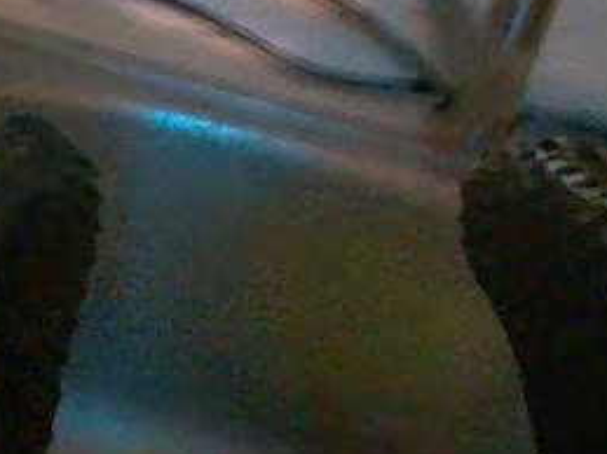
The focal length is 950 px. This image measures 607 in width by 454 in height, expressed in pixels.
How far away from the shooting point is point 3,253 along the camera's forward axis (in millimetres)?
72

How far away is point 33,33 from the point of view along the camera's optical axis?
39.2 centimetres

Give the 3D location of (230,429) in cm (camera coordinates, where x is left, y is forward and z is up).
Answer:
(3.3, 41.8, -8.6)

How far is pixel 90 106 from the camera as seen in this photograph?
1.200ft

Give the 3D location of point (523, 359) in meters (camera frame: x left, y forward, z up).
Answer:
(-0.021, 0.095, -0.012)

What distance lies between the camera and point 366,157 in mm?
383

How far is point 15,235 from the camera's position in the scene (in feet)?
0.244

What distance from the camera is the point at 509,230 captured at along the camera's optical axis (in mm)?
95

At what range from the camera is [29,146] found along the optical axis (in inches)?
3.52

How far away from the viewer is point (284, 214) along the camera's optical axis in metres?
0.383

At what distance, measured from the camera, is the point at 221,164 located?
37.6cm
